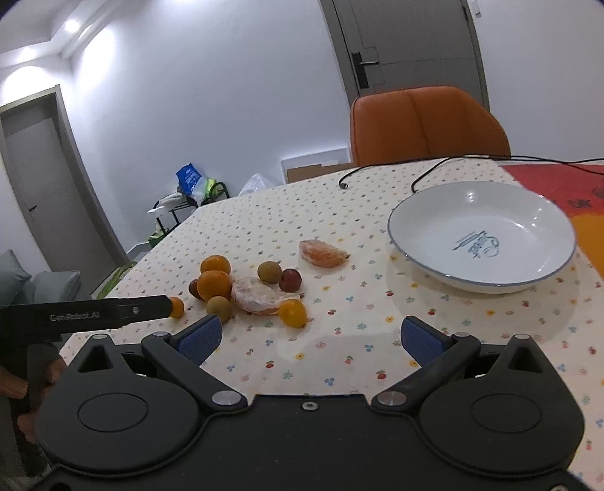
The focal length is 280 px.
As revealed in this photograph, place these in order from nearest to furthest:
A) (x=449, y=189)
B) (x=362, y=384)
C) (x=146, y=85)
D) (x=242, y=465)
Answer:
(x=242, y=465)
(x=362, y=384)
(x=449, y=189)
(x=146, y=85)

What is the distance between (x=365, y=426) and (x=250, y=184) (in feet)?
5.734

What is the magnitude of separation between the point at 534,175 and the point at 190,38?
2.022 meters

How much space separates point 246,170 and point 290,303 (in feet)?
5.770

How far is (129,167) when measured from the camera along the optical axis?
2.003 metres

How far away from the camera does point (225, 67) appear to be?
1468 millimetres

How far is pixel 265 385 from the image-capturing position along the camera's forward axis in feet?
0.633

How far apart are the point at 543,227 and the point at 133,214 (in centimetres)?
281.8

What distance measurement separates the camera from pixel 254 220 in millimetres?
472

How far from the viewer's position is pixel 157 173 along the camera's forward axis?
6.504 ft

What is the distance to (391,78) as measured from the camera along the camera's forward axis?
4.409 ft

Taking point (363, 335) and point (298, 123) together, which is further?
point (298, 123)

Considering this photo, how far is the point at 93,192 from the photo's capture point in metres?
1.998

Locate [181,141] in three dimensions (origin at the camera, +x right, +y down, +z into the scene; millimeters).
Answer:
(-939, -790, 1801)

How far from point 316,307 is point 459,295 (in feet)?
0.425

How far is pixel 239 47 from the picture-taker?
1.381 m

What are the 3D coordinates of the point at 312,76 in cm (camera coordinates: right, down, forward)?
(1.2, -102.2, 143.5)

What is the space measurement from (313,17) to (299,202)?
4.786ft

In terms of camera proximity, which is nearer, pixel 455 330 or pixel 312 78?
pixel 455 330

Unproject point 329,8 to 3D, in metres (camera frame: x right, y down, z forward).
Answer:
(0.108, -1.381, 1.164)

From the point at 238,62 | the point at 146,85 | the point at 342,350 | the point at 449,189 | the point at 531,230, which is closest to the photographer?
the point at 342,350

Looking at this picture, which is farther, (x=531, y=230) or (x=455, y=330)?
(x=531, y=230)

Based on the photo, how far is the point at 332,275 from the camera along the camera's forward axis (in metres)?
0.288
